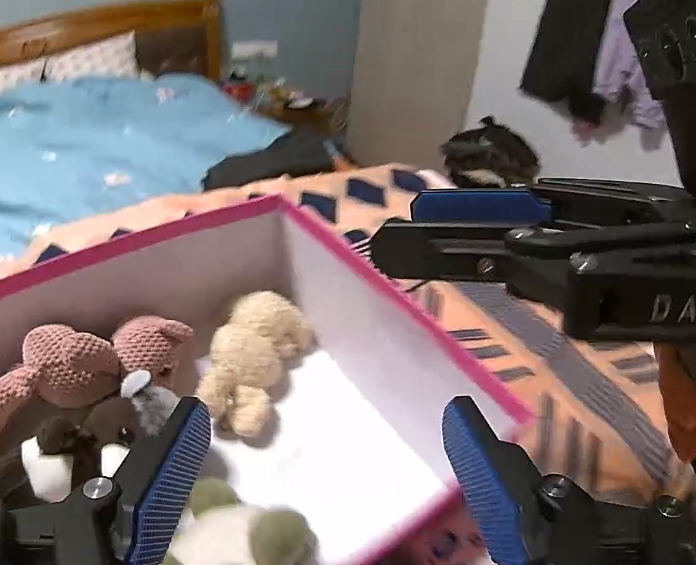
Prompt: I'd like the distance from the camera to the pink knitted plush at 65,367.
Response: 213 millimeters

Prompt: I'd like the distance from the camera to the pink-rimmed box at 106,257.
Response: 250 millimeters

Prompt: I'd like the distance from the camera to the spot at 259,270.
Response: 340 millimeters

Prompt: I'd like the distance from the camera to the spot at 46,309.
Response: 233 millimeters

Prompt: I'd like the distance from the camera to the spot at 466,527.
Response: 210 millimeters

